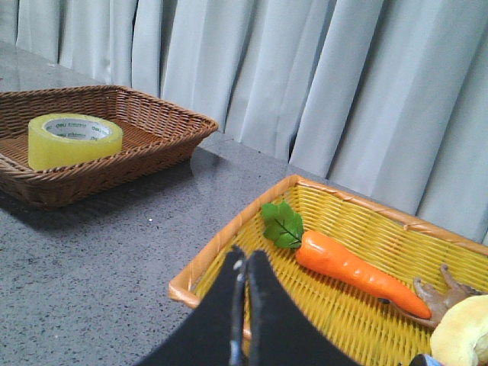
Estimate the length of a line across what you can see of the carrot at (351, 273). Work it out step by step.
Actual size ≈ 16.8 cm
Opposite edges: (262, 213), (407, 311)
Apparent size = √((407 - 262)² + (311 - 213)²) = 175 px
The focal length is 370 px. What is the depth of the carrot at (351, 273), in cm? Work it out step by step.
Depth = focal length × actual size / apparent size = 370 × 16.8 / 175 = 35.5 cm
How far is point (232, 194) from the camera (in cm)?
54.7
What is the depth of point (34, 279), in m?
0.322
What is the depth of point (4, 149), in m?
0.487
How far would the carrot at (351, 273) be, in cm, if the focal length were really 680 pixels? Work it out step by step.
Depth = focal length × actual size / apparent size = 680 × 16.8 / 175 = 65.3 cm
